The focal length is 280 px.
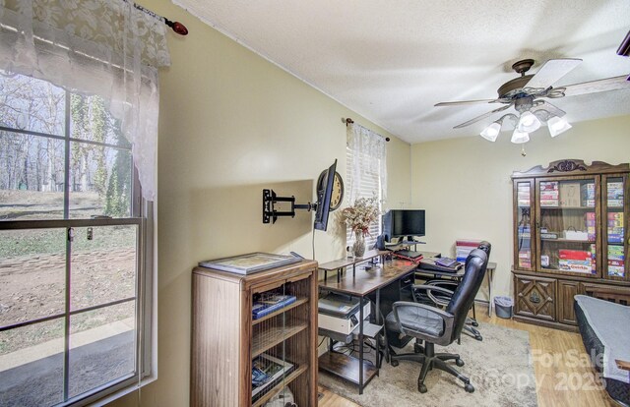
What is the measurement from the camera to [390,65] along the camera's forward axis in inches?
84.7

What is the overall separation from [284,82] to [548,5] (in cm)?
168

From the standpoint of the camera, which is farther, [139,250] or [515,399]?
[515,399]

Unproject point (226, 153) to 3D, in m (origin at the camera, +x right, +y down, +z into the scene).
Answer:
(-0.57, -0.32, 1.78)

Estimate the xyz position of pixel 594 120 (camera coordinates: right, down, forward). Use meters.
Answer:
(3.45, -1.03, 3.42)

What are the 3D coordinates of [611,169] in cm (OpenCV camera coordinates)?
(335, -38, 312)

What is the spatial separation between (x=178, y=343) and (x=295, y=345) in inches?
29.0

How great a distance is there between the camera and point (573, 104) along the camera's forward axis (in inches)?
116

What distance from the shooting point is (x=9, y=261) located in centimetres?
104

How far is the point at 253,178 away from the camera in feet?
6.42

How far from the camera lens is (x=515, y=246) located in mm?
3641

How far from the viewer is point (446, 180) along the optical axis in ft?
14.6

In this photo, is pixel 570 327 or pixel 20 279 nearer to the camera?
pixel 20 279

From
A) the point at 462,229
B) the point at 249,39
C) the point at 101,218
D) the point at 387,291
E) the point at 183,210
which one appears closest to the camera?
the point at 101,218

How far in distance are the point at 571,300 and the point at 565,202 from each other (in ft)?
3.88

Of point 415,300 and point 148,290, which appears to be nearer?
point 148,290

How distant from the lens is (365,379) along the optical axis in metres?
2.25

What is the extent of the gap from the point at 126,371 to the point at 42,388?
0.99 feet

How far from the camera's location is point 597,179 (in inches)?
126

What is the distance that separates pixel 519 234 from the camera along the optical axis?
3646mm

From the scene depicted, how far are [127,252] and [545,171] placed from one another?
441 cm

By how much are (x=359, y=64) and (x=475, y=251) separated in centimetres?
175

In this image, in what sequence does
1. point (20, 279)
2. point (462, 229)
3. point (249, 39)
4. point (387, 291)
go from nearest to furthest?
point (20, 279), point (249, 39), point (387, 291), point (462, 229)
